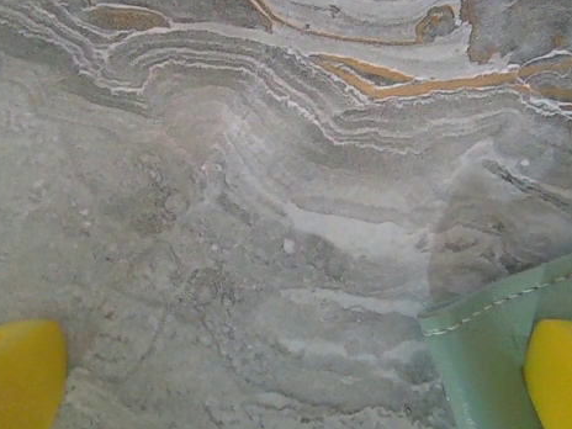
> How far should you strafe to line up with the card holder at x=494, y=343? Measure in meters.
Right 0.037 metres.
